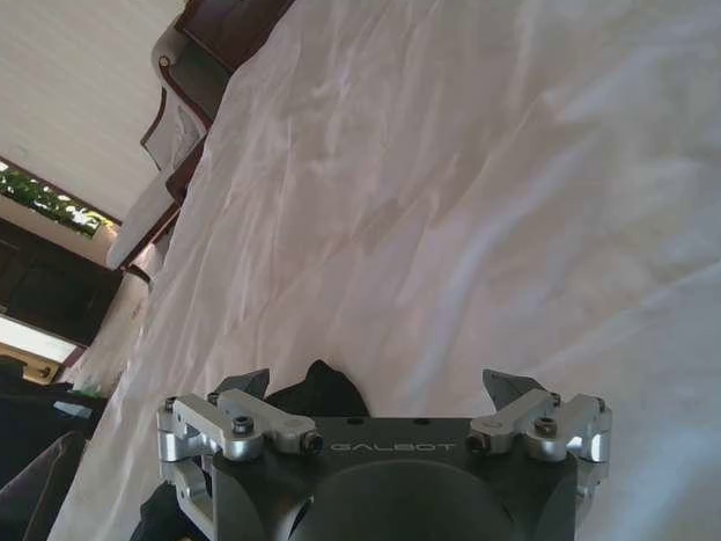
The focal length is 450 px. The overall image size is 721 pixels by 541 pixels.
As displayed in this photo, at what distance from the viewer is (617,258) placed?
23.4cm

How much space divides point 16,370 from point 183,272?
10.192ft

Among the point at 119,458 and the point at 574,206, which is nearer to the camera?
the point at 574,206

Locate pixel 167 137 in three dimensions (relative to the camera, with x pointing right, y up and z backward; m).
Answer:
(-1.445, 0.995, -3.350)

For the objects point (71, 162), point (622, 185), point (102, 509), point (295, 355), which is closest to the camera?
point (622, 185)

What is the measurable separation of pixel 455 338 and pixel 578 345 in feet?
0.244

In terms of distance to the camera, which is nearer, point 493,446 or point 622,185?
point 493,446

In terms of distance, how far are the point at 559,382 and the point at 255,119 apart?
86.8cm

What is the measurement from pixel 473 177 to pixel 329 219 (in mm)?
183

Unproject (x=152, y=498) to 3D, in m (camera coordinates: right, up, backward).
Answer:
(-0.170, -0.186, -0.361)

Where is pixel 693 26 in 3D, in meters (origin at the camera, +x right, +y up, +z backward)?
(0.191, 0.140, -0.260)

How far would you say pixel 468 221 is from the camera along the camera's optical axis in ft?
1.060

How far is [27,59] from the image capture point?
10.118 ft

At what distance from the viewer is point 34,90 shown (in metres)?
3.239

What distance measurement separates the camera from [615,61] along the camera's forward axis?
0.293m

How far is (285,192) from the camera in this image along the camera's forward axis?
59.7 cm

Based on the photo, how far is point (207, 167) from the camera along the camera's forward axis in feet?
3.460

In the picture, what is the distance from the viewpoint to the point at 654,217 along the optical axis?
22.9 cm

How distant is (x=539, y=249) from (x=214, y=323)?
440 millimetres

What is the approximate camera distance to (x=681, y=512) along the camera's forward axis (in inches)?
6.60

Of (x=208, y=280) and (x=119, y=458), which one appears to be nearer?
(x=119, y=458)

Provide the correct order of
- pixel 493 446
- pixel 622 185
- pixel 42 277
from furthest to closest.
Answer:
pixel 42 277 → pixel 622 185 → pixel 493 446

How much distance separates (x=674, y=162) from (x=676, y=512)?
166 mm
